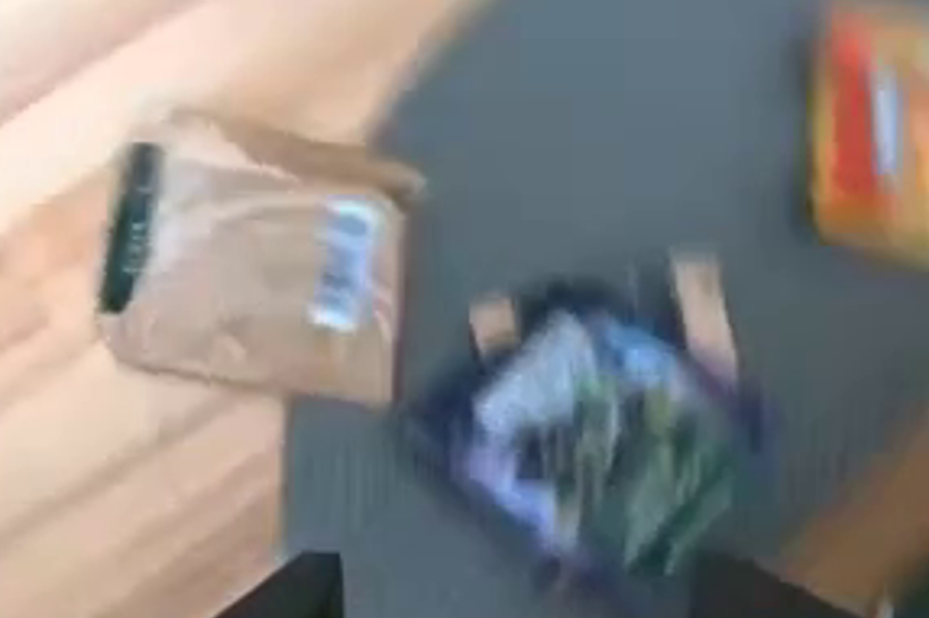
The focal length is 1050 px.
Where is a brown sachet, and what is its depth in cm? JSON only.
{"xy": [263, 215], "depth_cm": 25.6}
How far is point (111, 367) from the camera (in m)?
0.258
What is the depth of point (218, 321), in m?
0.257
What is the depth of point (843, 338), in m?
0.282
